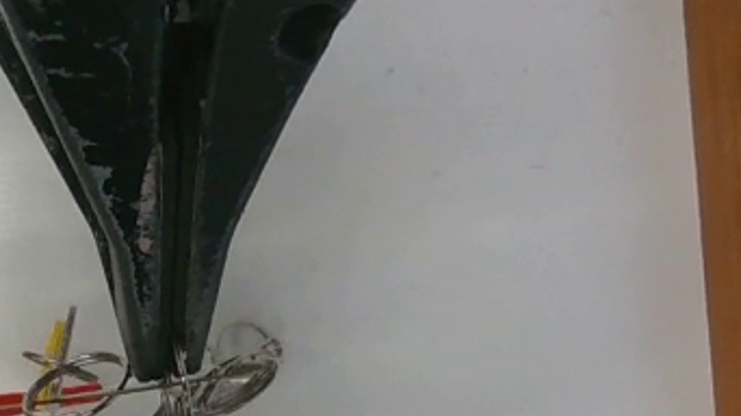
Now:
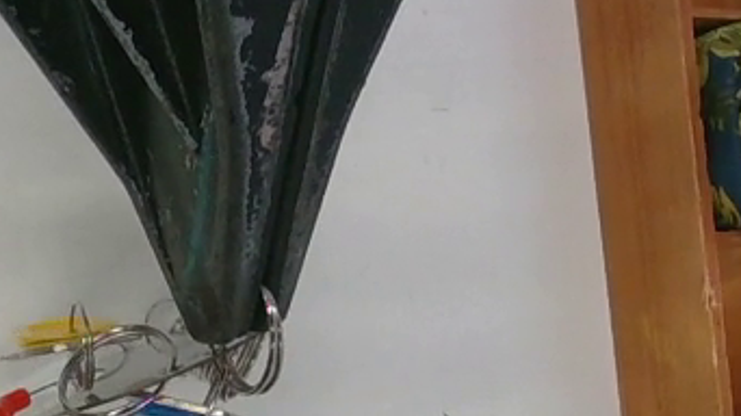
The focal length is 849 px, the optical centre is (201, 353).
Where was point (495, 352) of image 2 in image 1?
[584, 409]
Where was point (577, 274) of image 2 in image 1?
[677, 333]
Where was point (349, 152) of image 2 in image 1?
[442, 208]
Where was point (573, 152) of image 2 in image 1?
[677, 210]
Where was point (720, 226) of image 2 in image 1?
out of view
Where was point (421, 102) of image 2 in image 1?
[517, 160]
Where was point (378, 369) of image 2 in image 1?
out of view
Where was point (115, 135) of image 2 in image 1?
moved
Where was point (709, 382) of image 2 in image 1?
out of view
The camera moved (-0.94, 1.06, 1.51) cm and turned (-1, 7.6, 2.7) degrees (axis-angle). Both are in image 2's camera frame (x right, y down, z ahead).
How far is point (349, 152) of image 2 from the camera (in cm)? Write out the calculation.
Same point in image 1: (442, 208)
Lens distortion: small
With the camera's turn undone = (442, 208) rotated by (1, -7.6, -2.7) degrees = (317, 189)
Parallax in y = 189 - 152 = 37 px
Pixels from centre = 189 - 353 = -164 px
Depth = (focal length · move down - pixels from centre · move ahead) / parallax = (849 · 1.06 - (-164) · 1.51) / 37 = (899.94 - (-247.64)) / 37 = 1147.58 / 37 = 31.0 cm
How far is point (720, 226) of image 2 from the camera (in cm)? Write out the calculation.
Same point in image 1: out of view, so can't triangulate
Estimated depth ≈ 31.6 cm
